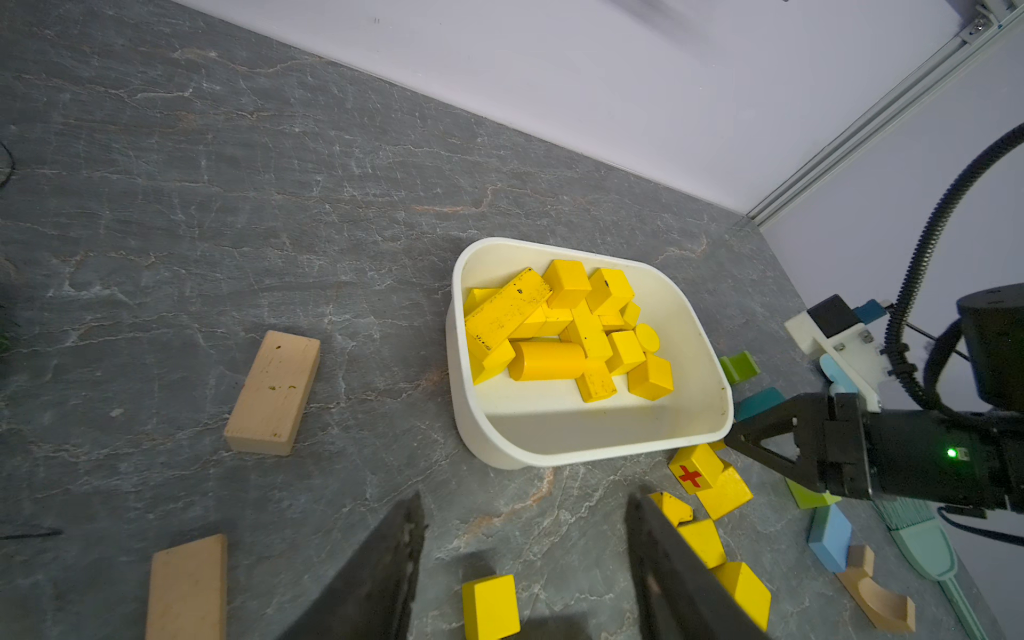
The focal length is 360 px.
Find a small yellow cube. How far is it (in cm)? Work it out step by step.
Location: (491, 606)
Opposite edges: (463, 612), (517, 605)
Apparent span = √((517 − 463)² + (612 − 605)²) = 54 px
Real span ≈ 3.0 cm
Distance = focal length × real span / apparent span = 360 × 3.0 / 54 = 20.0 cm
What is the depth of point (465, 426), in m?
0.231
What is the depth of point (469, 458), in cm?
25.7
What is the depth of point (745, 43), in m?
0.517
